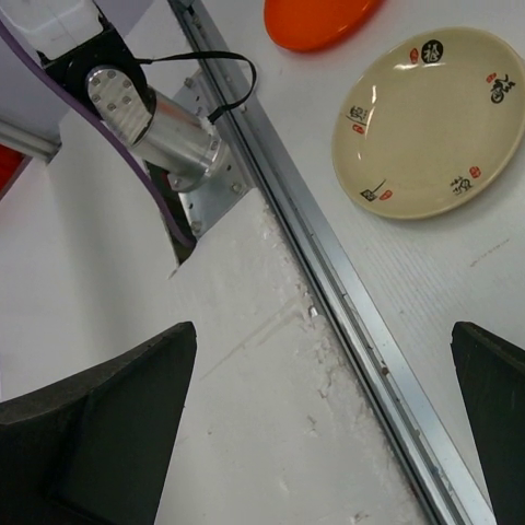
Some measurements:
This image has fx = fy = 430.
Would the left arm have the shorter reach to the metal strip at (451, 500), if arms stood at the photo's left and right edges?
Answer: no
With the least rotation, the arm should get the cream plate at (432, 120) off the edge of the image. Should the camera yaw right or left?
Answer: left
Would the test x > width / 2 evaluate to true for the metal strip?
Answer: yes
